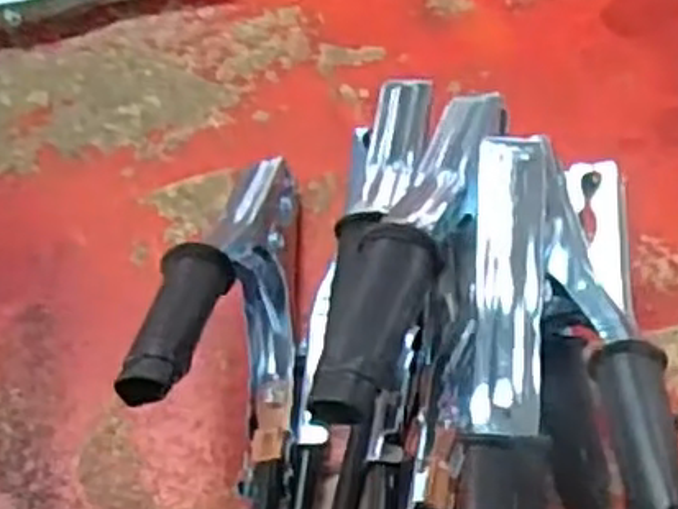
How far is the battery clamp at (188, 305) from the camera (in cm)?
34.4
